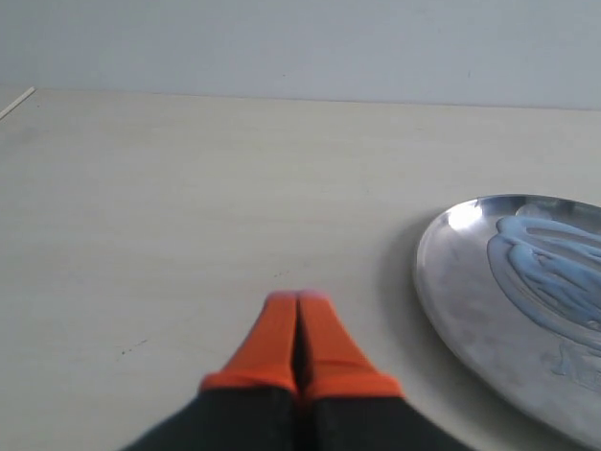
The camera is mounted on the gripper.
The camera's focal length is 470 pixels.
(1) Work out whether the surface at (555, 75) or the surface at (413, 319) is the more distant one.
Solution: the surface at (555, 75)
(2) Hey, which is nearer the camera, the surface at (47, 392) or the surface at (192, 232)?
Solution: the surface at (47, 392)
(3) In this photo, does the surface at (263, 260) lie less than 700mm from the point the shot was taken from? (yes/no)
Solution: yes
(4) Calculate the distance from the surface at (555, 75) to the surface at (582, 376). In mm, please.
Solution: approx. 448mm
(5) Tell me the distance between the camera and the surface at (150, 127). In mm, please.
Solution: approx. 549mm
